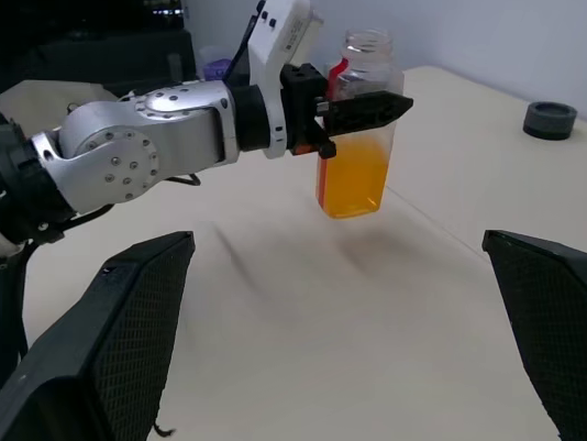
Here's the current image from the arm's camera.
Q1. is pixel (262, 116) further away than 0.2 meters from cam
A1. yes

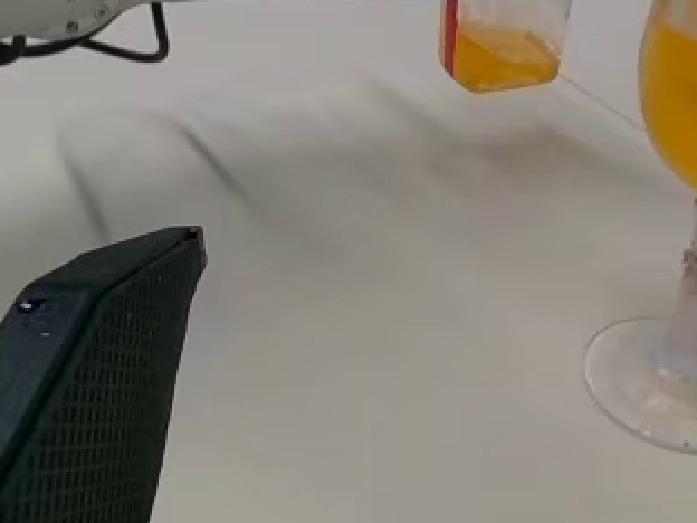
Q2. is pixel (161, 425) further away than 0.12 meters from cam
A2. no

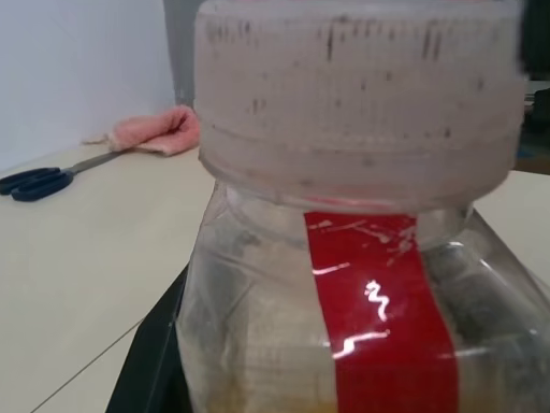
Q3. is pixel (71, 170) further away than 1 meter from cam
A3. no

